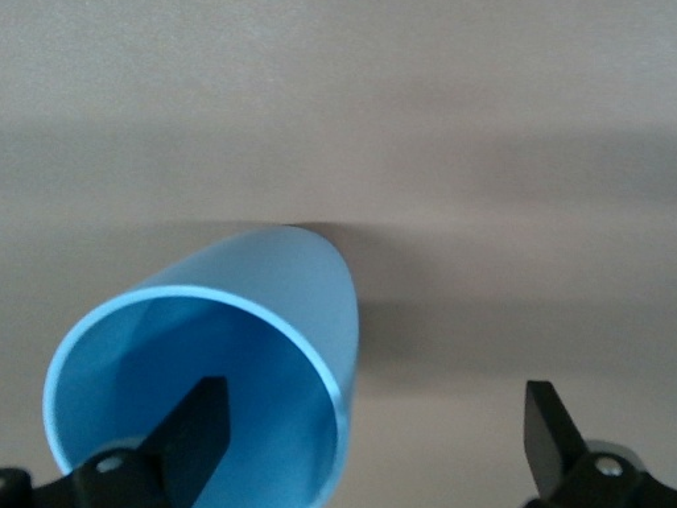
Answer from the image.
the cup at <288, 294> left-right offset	24 mm left
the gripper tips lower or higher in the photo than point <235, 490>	higher
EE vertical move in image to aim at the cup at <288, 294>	up
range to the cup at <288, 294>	139 mm
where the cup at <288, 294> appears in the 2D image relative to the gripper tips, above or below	above
